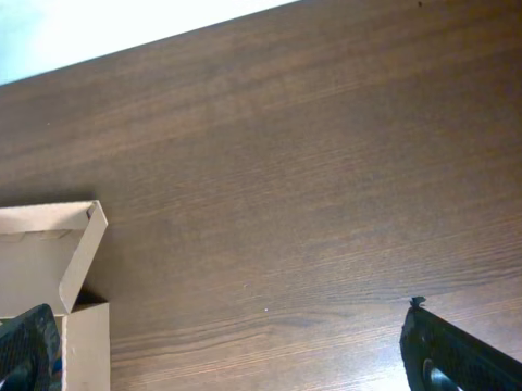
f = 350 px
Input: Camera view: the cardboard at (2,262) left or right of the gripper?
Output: Left
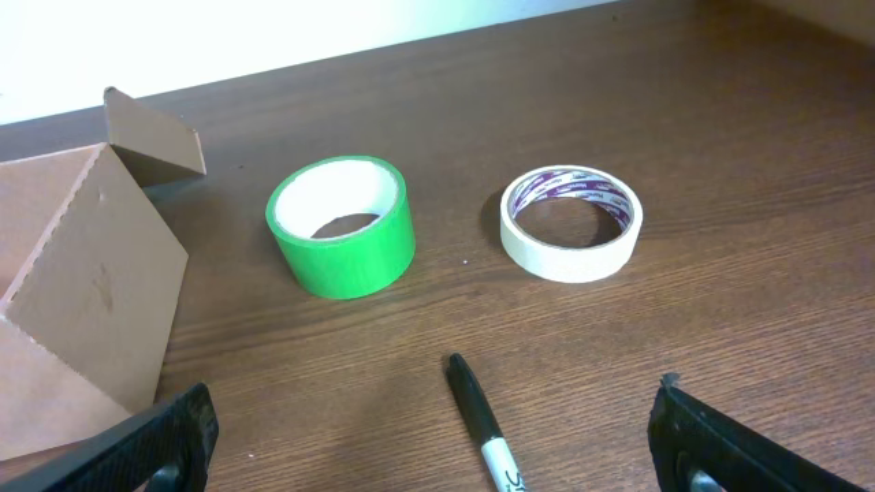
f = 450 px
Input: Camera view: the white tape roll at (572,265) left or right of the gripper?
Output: Right
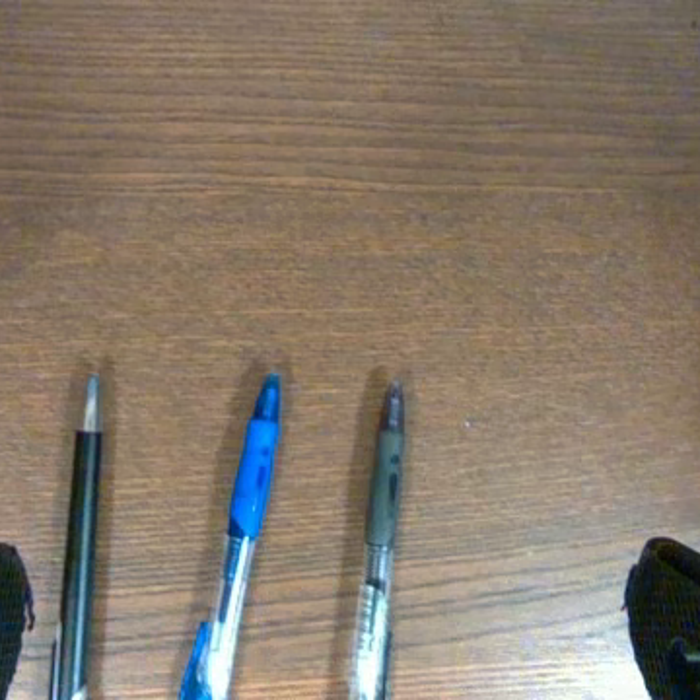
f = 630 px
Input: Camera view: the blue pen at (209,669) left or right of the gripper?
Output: Left
